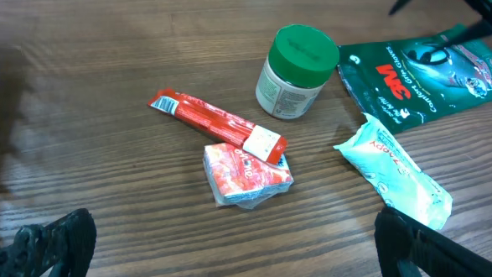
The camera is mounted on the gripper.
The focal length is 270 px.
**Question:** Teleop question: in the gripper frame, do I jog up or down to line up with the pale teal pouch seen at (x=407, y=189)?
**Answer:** down

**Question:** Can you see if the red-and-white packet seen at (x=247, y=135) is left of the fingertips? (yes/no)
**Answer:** no

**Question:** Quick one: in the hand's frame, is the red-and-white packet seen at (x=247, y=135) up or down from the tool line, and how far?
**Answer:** down: 0.046 m

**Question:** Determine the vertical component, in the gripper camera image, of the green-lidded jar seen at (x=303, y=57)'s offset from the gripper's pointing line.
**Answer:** up: 0.018 m

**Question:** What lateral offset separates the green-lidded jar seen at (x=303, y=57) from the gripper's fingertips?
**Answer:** right: 0.063 m

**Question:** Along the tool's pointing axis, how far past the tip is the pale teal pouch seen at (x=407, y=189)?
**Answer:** ~0.145 m

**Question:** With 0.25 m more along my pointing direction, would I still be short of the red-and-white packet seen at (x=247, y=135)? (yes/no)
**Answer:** no

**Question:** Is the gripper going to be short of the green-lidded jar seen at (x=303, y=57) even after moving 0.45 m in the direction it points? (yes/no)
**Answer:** no

